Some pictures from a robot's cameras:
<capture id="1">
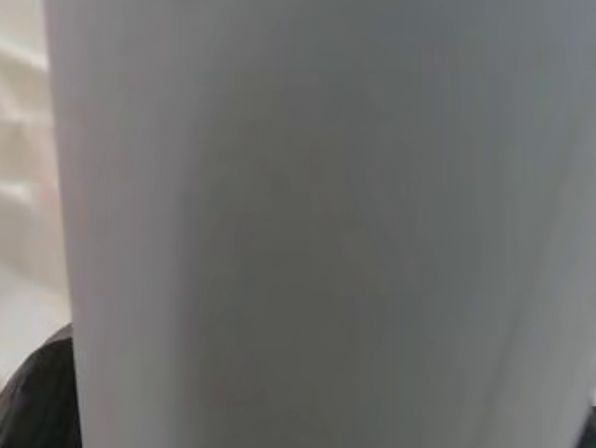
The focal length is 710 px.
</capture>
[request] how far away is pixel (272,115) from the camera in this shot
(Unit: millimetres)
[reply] ~47 millimeters
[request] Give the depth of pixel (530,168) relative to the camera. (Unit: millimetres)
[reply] ~50 millimeters
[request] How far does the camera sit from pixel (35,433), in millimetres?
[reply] ~59 millimeters
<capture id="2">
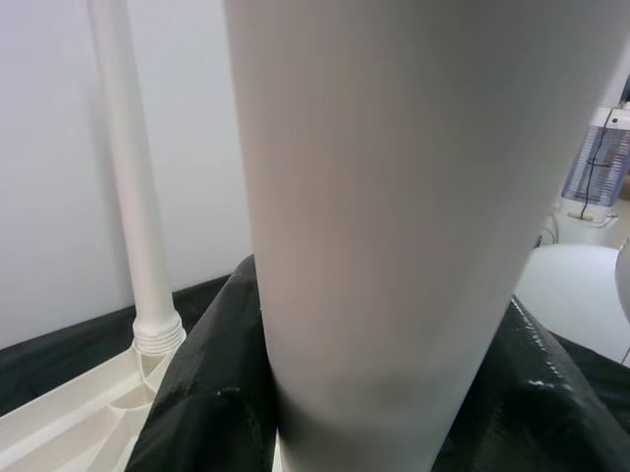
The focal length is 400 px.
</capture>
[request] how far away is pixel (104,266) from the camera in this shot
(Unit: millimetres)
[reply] ~474 millimeters
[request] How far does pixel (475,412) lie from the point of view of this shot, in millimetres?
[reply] ~61 millimeters
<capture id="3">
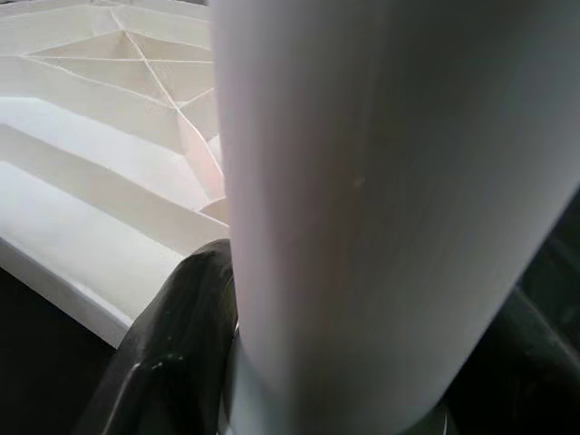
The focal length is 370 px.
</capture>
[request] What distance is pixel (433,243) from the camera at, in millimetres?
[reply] ~49 millimeters
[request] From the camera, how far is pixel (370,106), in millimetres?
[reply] ~43 millimeters
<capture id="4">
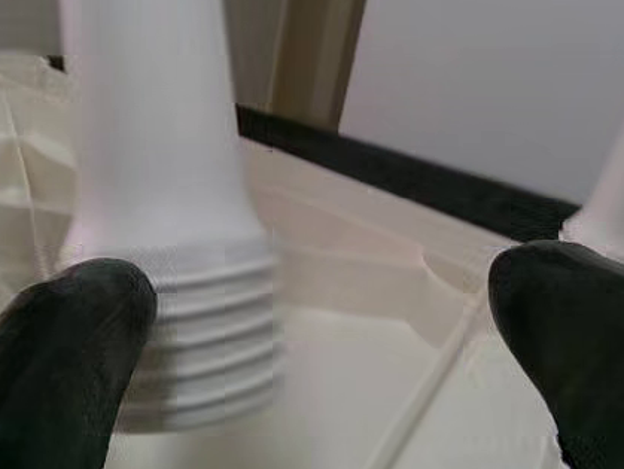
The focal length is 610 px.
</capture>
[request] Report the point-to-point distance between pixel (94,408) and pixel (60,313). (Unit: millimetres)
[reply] ~12 millimeters
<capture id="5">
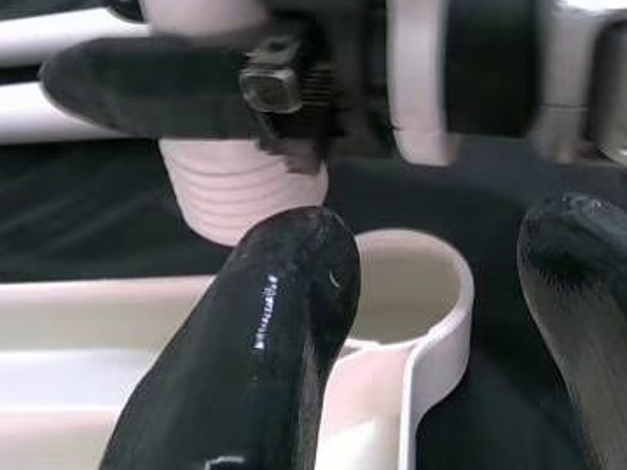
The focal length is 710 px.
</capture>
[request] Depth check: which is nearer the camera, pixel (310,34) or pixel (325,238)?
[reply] pixel (325,238)
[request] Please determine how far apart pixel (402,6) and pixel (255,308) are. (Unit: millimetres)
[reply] ~96 millimeters
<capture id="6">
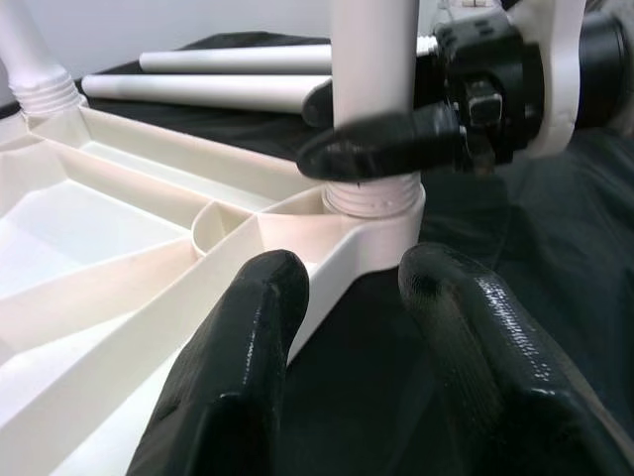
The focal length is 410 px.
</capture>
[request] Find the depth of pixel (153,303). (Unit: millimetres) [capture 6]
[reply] ~158 millimeters
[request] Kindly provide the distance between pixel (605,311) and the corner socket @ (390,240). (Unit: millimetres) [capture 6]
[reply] ~107 millimeters
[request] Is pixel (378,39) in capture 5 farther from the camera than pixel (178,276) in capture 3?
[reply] yep
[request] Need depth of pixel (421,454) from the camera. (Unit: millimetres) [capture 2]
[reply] ~64 millimeters
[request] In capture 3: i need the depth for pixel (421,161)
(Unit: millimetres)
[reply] ~44 millimeters
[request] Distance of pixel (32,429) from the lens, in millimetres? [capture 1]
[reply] ~59 millimeters
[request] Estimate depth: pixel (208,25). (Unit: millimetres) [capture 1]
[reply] ~46 millimeters
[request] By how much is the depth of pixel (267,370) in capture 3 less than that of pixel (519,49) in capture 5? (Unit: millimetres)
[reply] 90 millimeters
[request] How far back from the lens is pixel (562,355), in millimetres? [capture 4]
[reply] ~83 millimeters
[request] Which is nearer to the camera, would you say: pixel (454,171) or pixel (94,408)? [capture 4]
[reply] pixel (94,408)
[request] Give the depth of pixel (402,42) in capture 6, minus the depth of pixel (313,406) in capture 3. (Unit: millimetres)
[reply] 105 millimeters
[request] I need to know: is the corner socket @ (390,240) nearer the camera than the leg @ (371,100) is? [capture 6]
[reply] nope
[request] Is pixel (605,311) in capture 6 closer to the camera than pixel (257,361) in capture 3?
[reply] nope
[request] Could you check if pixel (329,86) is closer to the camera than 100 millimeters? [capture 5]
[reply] nope
